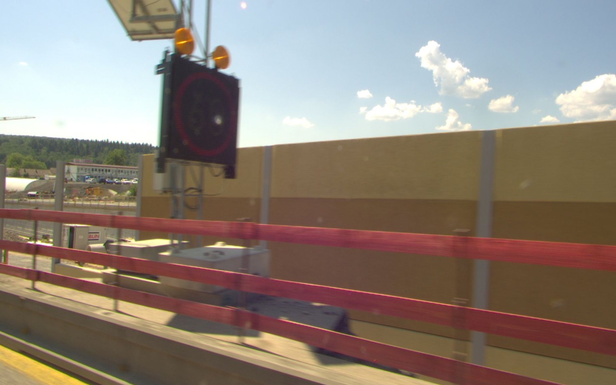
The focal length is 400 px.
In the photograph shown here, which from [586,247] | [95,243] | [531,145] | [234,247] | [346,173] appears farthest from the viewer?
[95,243]

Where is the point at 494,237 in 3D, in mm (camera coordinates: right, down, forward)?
(3318, 760, 7167)

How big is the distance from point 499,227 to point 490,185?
727 mm

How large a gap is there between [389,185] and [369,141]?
3.33 ft

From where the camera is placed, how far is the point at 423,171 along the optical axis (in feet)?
25.7

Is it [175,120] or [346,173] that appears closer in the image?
[175,120]

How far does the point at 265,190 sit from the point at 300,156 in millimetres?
1288

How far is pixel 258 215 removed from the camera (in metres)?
9.99

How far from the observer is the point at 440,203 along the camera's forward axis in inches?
301

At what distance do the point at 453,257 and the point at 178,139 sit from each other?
5283 mm

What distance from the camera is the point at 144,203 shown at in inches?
486

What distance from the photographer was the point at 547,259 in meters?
6.70

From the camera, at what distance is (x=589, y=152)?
6.44 metres

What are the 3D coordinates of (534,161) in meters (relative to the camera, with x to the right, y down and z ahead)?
(3.87, -0.51, 6.83)

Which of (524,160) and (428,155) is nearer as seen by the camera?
(524,160)

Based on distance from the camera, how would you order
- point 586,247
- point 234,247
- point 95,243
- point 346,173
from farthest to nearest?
point 95,243 > point 346,173 > point 586,247 > point 234,247

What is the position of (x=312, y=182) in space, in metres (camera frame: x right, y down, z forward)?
(0.10, -0.21, 9.19)

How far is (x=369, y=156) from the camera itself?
333 inches

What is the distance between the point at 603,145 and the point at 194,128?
20.8 feet

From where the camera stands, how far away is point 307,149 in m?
9.27

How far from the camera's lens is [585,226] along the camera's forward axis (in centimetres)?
643

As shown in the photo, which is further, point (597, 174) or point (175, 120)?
point (597, 174)

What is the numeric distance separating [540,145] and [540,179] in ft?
1.85
